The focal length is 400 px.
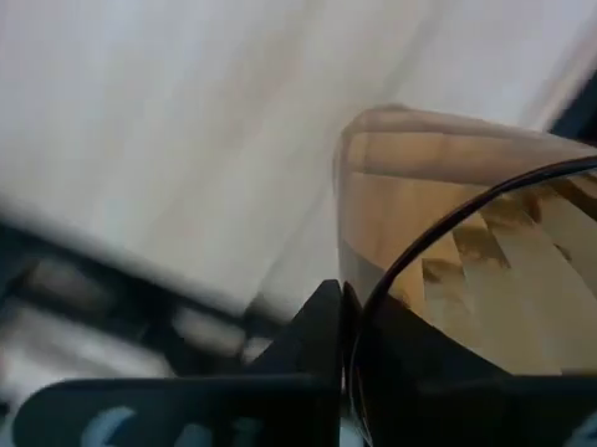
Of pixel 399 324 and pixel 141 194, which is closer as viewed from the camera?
pixel 399 324

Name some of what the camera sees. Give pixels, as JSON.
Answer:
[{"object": "amber cup", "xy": [527, 260]}]

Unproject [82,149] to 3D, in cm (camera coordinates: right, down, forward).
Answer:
(-13.0, -4.5, 24.4)

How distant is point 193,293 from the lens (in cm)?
29.5

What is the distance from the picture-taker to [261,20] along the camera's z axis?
21.8 cm

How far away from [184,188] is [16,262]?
14.3 cm

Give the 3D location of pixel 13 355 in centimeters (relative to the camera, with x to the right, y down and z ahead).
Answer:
(-24.8, 11.5, 35.1)

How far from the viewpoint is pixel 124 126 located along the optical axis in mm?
239

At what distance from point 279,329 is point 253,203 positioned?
0.11m

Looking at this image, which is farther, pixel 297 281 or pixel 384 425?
pixel 297 281

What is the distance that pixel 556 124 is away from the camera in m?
0.28

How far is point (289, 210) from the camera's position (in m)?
0.27

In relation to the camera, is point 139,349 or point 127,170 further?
point 139,349

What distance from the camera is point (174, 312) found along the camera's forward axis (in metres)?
0.30

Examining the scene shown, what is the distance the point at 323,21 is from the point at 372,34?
0.03 metres

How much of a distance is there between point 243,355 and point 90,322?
121mm

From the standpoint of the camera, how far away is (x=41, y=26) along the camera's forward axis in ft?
0.71

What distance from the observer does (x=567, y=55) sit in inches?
10.34
